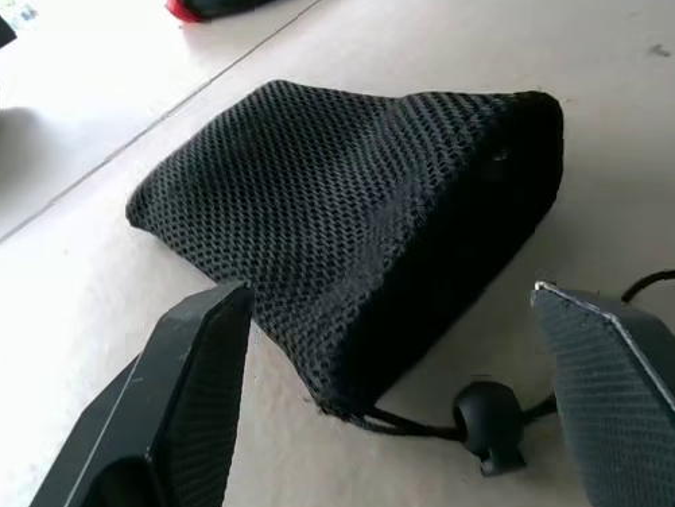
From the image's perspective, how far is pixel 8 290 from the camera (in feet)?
0.81

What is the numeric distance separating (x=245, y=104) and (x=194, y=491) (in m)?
0.19

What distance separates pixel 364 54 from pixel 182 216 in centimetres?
13.3

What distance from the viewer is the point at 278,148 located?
0.20 m

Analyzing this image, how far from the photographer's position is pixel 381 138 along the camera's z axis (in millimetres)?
178

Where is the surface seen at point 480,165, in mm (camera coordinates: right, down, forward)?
(35, -22, 131)

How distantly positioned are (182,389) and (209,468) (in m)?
0.01

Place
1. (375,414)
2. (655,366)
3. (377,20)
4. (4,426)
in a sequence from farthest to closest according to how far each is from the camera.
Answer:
1. (377,20)
2. (4,426)
3. (375,414)
4. (655,366)

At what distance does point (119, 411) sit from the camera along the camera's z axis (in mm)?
64

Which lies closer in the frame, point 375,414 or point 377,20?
point 375,414

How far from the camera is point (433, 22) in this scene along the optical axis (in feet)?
0.89

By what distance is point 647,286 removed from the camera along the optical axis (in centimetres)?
13.0

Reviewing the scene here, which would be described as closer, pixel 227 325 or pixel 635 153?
pixel 227 325

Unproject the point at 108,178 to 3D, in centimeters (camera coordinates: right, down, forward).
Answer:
(-12.3, -4.0, 28.7)

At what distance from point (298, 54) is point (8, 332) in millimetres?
205

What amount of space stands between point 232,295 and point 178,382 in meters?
0.03

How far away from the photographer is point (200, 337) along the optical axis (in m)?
0.07

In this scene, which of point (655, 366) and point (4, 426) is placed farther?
point (4, 426)

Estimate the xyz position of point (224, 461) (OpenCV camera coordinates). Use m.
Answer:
(-0.017, 0.032, 0.079)

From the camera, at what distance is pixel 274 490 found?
5.24 inches

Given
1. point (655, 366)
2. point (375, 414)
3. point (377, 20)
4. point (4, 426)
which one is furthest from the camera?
point (377, 20)

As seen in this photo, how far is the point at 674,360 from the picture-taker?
0.223 feet
